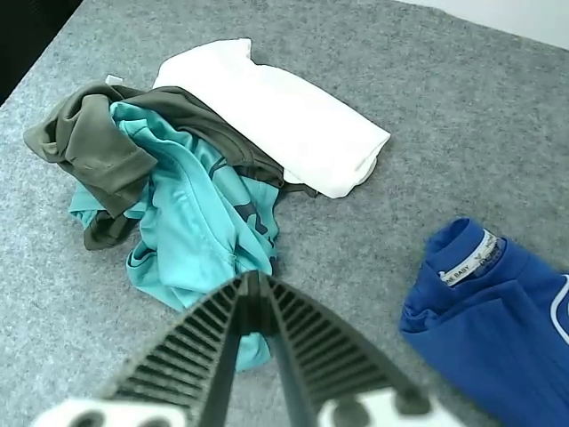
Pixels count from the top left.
What's nearer the camera in this picture, point (x=434, y=36) or point (x=558, y=375)? Point (x=558, y=375).
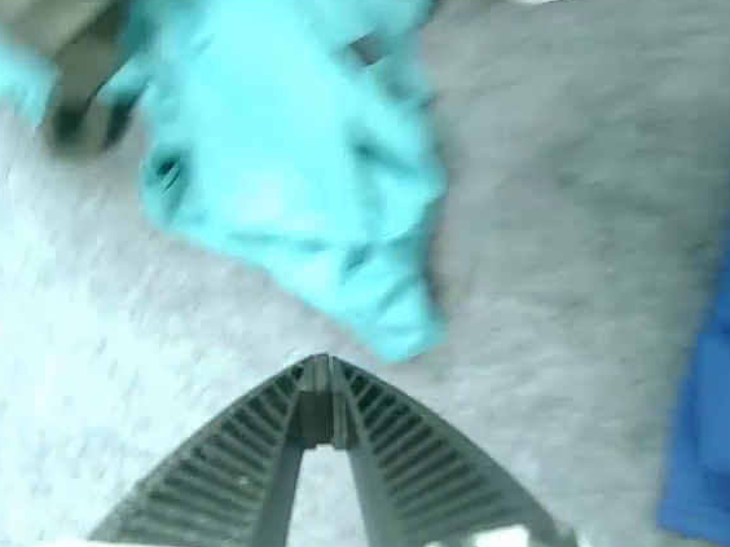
What's nearer the camera in this picture, point (x=353, y=290) or point (x=205, y=476)? Point (x=205, y=476).
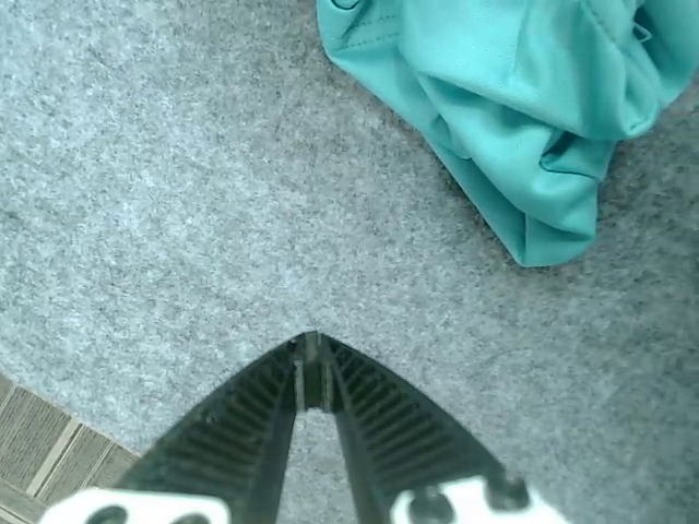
What's nearer the camera in this picture, point (x=388, y=465) or point (x=2, y=457)? Point (x=388, y=465).
